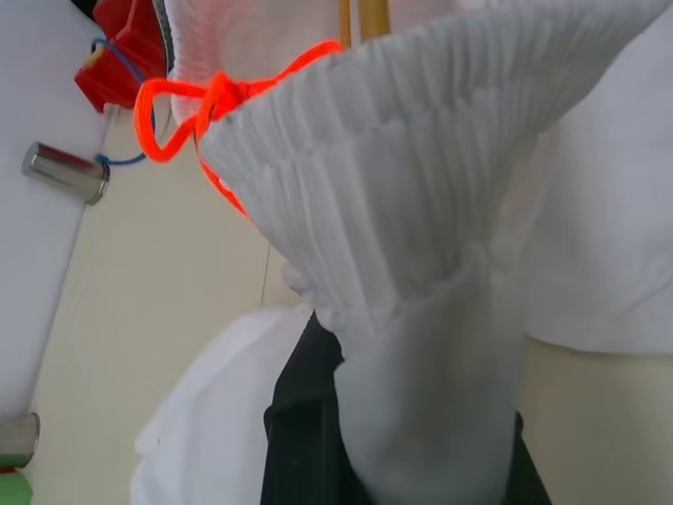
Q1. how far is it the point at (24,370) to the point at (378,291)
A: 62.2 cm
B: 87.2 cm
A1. A

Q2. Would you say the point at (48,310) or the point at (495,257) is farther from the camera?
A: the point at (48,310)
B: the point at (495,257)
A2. A

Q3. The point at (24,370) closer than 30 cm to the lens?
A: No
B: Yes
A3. A

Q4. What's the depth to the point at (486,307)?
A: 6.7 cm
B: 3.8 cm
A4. A

